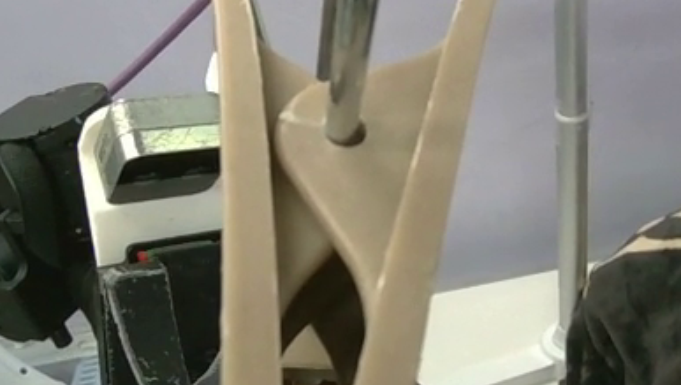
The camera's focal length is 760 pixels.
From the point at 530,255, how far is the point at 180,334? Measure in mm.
The distance is about 677 millimeters.
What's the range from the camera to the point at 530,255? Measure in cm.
I'd say 88.9 centimeters.
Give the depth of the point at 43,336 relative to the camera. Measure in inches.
It's 15.1 inches away.
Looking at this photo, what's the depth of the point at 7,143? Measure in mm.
Approximately 327 millimeters.
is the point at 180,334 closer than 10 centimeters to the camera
No
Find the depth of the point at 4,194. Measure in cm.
I'd estimate 35.0 centimeters.
